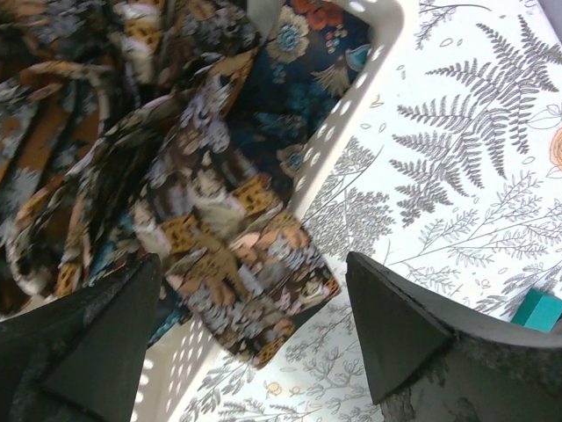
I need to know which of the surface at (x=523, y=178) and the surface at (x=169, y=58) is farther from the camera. surface at (x=523, y=178)
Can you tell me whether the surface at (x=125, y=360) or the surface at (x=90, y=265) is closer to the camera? surface at (x=125, y=360)
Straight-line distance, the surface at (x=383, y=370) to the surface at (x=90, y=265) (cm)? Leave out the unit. 15.9
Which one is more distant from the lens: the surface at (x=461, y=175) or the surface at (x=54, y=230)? surface at (x=461, y=175)
